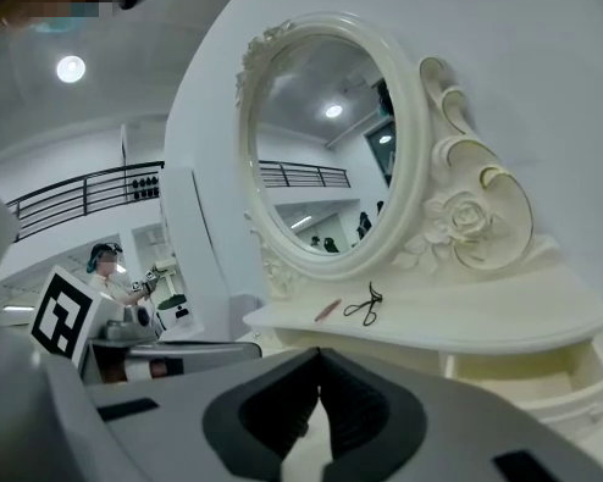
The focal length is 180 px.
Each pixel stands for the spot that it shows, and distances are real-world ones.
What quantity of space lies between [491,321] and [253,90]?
0.741 metres

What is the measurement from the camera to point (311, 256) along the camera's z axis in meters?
0.441

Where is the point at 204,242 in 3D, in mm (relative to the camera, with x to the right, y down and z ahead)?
(-667, 1, 1212)

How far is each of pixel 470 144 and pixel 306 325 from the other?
1.238 feet

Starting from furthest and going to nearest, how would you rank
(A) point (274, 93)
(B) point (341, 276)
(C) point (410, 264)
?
(A) point (274, 93) > (B) point (341, 276) > (C) point (410, 264)

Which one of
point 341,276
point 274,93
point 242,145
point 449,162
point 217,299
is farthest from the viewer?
point 217,299

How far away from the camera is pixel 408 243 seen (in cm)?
26.0

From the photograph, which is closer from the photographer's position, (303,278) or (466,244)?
(466,244)

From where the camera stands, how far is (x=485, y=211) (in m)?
0.159

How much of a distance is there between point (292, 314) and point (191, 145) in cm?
144.0

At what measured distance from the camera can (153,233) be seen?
312.5 centimetres

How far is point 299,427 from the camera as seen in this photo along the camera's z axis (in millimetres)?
71

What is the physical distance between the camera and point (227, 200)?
2.890 feet

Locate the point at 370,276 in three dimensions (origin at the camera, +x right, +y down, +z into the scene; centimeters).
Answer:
(12.8, 6.5, 32.2)

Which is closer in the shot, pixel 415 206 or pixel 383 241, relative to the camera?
pixel 415 206

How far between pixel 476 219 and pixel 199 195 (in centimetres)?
146.1

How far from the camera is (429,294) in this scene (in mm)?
231

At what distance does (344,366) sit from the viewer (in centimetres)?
7.7

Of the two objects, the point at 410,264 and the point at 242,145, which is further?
the point at 242,145

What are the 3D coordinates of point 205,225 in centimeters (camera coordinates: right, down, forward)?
(-67.7, -11.8, 125.0)

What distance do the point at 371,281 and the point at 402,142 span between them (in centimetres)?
24.0

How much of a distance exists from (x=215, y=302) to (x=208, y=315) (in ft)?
0.323

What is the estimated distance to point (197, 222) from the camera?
121.6cm
